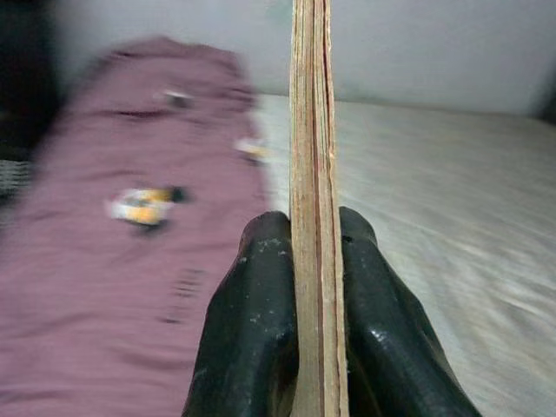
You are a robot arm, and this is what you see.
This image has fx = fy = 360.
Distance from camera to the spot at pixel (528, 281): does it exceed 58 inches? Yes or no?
no
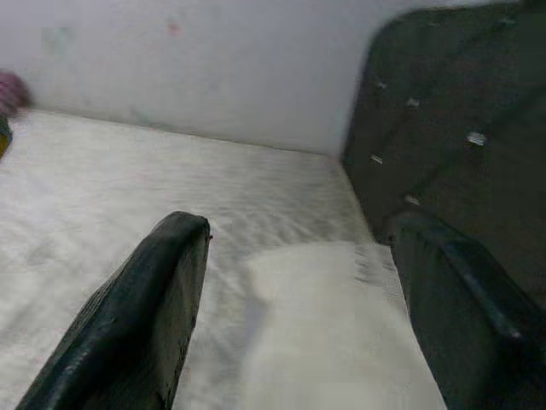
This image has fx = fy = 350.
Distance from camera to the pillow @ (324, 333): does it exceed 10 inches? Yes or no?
yes
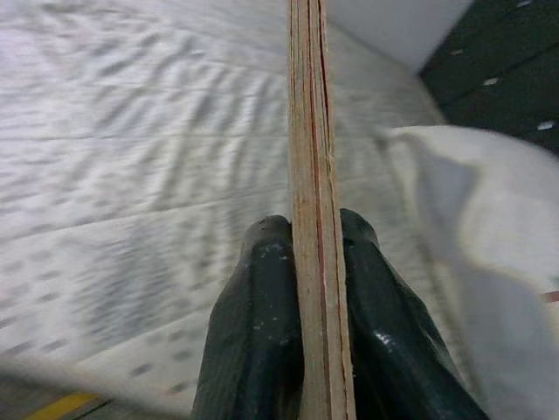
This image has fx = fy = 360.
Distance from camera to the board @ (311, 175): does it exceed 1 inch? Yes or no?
yes
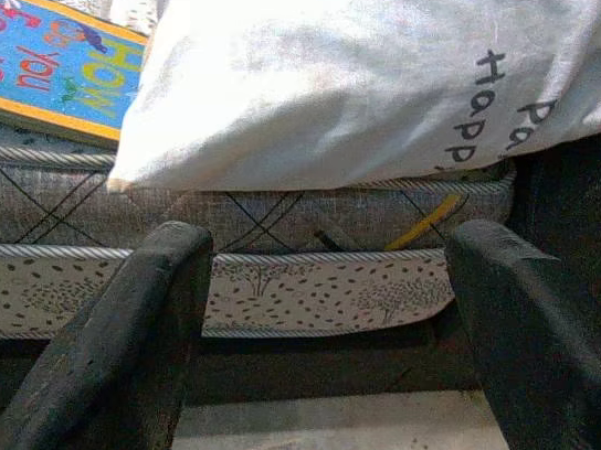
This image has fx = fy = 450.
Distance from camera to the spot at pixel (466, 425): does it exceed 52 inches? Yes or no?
no
